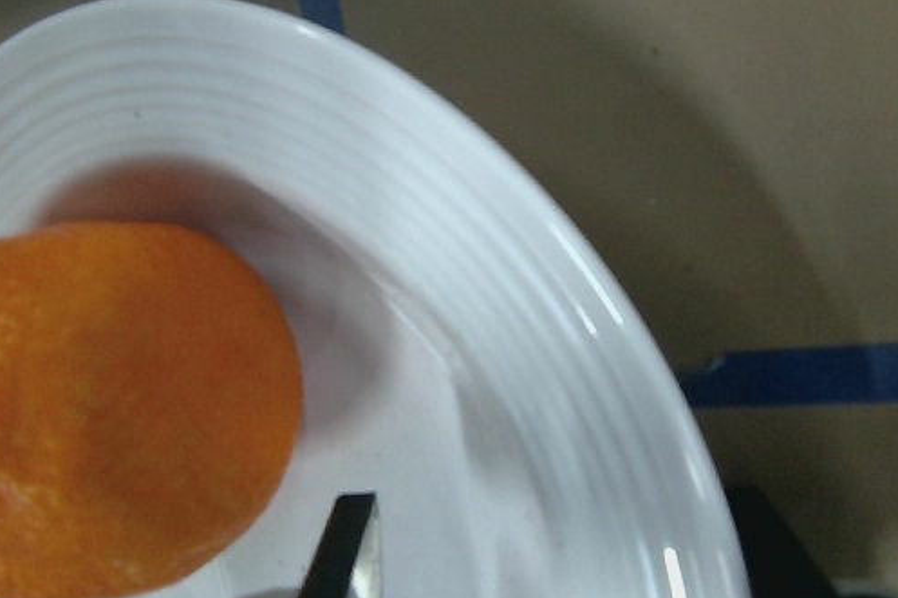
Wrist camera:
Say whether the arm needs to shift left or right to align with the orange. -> Left.
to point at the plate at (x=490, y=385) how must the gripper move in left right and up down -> Left: 1.1 cm / up: 3.5 cm.
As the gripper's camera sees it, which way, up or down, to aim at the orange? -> Up.
